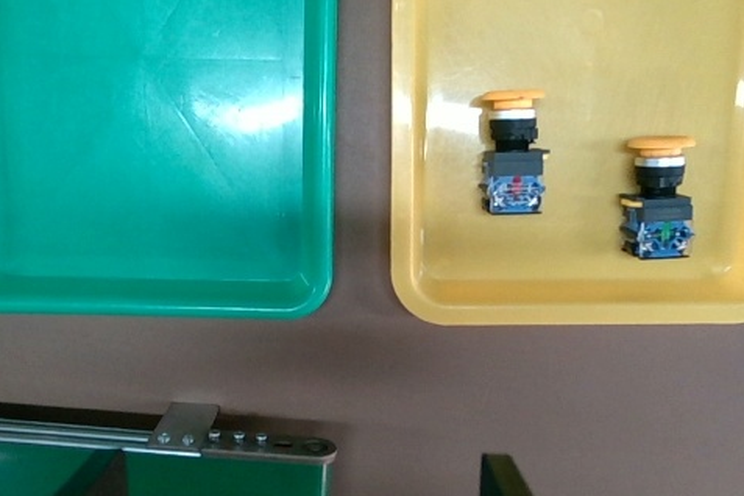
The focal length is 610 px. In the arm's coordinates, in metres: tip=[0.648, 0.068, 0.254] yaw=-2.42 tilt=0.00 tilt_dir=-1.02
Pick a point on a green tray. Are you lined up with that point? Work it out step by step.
Green tray: pixel (131, 24)
Going straight down, the gripper lands at: (328, 298)
Error right in the image ≈ -0.127 m
Error up in the image ≈ 0.180 m
Image right, in the arm's axes = (cos(yaw), sin(yaw)) = (cos(-2.42), sin(-2.42)) = (-0.751, -0.661)
Image up, in the arm's axes = (-sin(yaw), cos(yaw)) = (0.661, -0.751)
Move = error right · image right + error up · image up = -0.127 · (-0.751, -0.661) + 0.180 · (0.661, -0.751) = (0.214, -0.051) m
Goal = tip + move = (0.648, 0.068) + (0.214, -0.051) = (0.862, 0.017) m
Distance to move = √(0.214² + (-0.051)²) = 0.220 m
Lined up (within 0.02 m)? 0.220 ≥ 0.02, so no
